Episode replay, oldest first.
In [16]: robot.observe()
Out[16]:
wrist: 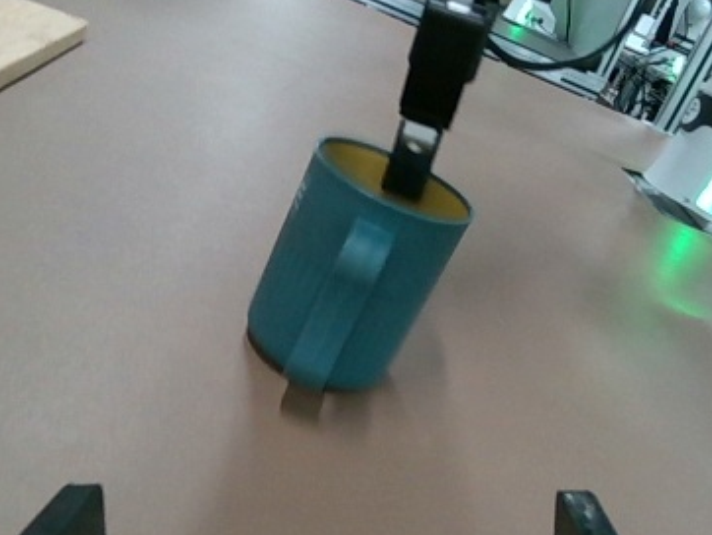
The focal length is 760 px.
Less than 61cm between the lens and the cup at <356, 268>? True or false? true
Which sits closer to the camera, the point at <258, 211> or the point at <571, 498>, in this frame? point at <571, 498>
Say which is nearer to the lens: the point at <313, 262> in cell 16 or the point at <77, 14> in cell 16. point at <313, 262> in cell 16
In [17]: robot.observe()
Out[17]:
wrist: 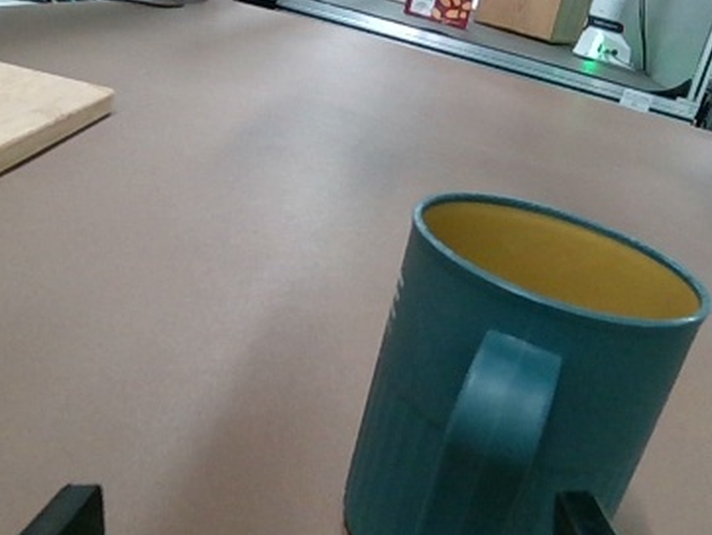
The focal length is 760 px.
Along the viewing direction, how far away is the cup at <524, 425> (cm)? 15.1
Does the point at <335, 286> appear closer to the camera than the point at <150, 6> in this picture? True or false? true
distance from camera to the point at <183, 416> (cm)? 25.8
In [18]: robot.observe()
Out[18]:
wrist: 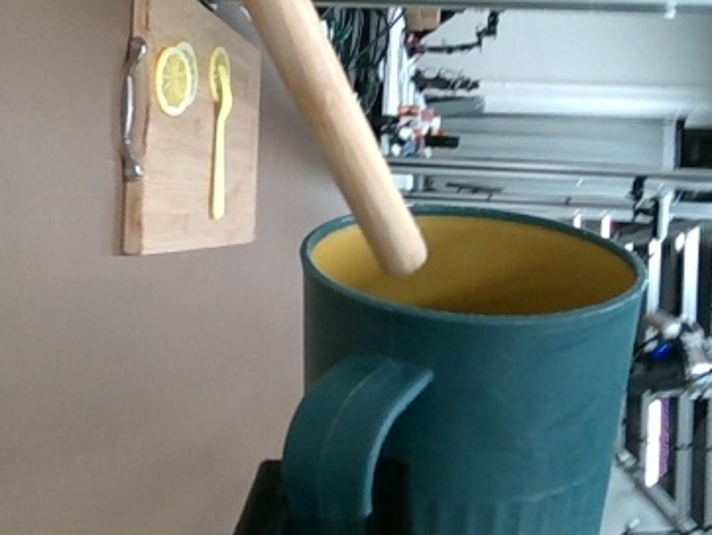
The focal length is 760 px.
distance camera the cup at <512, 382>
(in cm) 14.8
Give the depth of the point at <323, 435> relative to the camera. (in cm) 14.1
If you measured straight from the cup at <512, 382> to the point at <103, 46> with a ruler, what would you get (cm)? 52.0
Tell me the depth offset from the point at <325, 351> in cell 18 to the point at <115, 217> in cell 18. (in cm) 45.6
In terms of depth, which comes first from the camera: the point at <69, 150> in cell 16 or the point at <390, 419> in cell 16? point at <390, 419> in cell 16
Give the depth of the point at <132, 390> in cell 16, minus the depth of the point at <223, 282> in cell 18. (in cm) -59.3
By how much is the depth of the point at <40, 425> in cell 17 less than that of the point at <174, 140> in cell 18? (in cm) 44.4
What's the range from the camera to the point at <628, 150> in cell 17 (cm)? 98.1
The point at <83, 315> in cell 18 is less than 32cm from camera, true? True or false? false
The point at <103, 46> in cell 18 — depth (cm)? 57.7
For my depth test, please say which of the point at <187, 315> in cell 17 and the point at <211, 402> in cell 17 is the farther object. point at <187, 315> in cell 17
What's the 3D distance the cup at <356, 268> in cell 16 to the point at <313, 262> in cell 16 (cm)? 2.7
